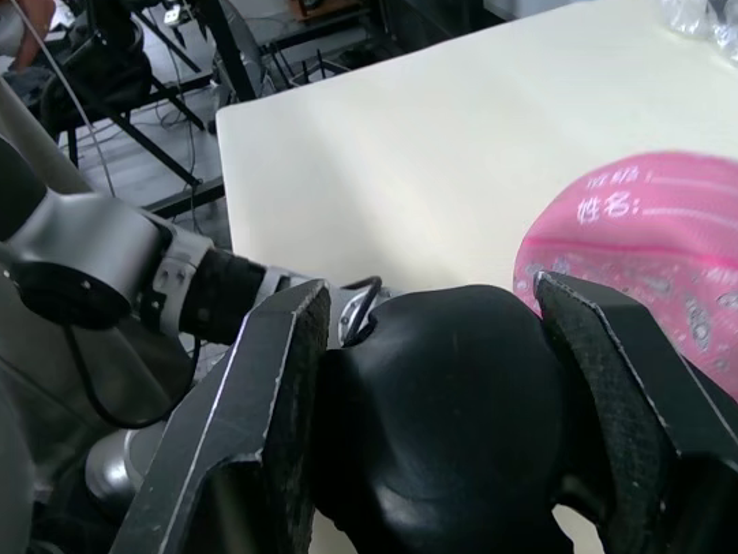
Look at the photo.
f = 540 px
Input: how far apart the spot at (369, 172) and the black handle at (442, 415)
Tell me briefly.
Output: 56.8 cm
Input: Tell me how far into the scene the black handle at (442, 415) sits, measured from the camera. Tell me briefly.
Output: The depth is 7.3 cm.
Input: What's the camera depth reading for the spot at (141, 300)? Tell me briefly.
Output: About 33.1 cm.
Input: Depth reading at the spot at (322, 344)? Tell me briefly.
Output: Roughly 9.3 cm.
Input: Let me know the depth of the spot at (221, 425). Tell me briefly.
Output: It's 6.2 cm away.
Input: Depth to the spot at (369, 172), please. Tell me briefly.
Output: About 62.3 cm.
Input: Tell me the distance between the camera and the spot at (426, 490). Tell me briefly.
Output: Roughly 6.8 cm from the viewpoint.
